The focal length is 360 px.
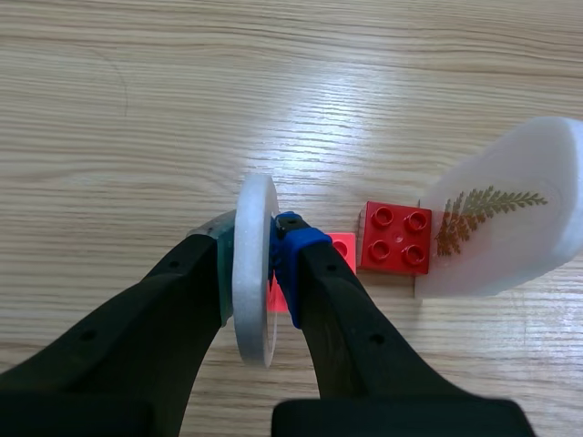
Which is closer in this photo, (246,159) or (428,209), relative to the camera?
(428,209)

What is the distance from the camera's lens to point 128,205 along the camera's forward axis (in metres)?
0.189

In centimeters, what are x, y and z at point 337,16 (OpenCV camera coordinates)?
(2.6, -13.0, 22.9)

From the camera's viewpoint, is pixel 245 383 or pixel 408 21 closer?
pixel 245 383

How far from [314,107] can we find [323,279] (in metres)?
0.150

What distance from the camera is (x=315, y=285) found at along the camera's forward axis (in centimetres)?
8.8

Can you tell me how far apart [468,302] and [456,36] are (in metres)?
0.173

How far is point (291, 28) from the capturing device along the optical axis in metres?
0.224

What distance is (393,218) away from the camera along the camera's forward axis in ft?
0.564

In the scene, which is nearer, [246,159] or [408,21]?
[246,159]

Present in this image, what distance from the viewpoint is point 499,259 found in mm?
115

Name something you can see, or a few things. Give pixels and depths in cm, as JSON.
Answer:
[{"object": "white oval plaque", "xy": [528, 181], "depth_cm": 10.6}, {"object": "fern sprig", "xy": [477, 212], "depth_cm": 13.0}, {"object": "white disc", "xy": [252, 205], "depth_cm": 10.0}, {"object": "red brick", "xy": [395, 238], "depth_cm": 17.3}]

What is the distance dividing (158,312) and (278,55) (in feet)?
0.616

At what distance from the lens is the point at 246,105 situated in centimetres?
20.9

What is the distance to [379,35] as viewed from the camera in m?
0.229

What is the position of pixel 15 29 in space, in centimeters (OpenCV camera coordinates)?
(-16.4, -10.9, 20.5)

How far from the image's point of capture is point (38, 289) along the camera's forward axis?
17.5cm

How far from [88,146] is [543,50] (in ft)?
0.966
